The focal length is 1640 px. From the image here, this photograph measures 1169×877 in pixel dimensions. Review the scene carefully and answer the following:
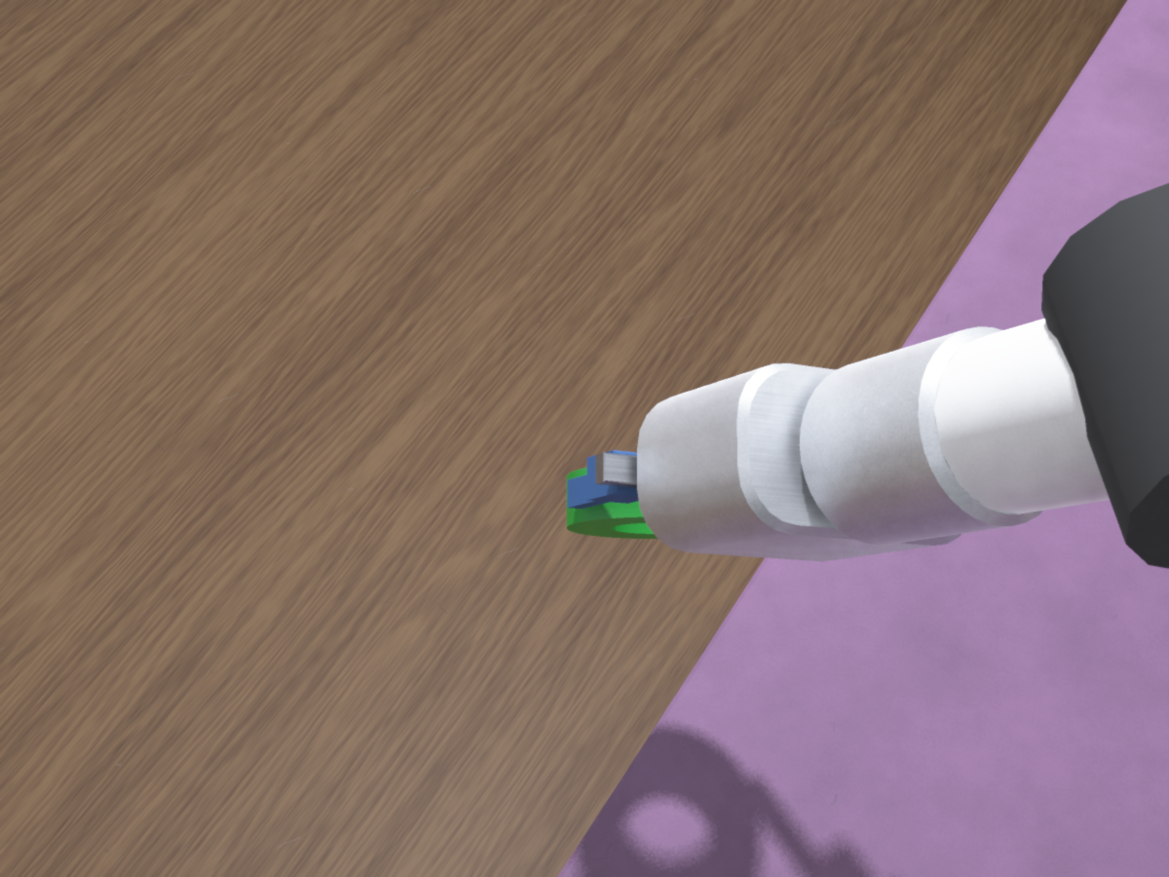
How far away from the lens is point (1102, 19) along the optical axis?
215.0 cm

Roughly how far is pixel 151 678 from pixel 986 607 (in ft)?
3.558

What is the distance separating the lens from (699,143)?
2015 millimetres

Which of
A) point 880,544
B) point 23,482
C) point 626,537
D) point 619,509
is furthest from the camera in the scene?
point 23,482

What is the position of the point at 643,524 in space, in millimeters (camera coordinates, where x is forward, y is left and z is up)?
(613, -22, -32)

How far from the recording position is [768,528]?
1.569ft

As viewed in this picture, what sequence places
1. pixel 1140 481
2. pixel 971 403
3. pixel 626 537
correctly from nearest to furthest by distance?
pixel 1140 481, pixel 971 403, pixel 626 537

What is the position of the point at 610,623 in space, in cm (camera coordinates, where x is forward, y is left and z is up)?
(163.7, -2.6, -18.4)

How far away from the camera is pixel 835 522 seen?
18.88 inches

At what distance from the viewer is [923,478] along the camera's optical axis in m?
0.438

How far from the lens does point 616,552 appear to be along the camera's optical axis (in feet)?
5.522

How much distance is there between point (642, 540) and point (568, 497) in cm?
112.0

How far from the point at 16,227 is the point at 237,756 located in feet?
2.443

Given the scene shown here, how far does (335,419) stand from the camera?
1775mm

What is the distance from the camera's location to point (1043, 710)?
0.677 metres

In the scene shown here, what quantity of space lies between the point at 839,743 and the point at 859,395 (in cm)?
25.0

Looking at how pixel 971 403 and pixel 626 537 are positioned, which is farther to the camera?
pixel 626 537

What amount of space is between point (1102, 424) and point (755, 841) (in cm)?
31.8

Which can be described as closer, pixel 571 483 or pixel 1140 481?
pixel 1140 481

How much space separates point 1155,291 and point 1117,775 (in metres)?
0.350

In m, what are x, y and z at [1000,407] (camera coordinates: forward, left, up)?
(0.413, -0.105, 0.008)

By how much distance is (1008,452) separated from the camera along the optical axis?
1.359 feet
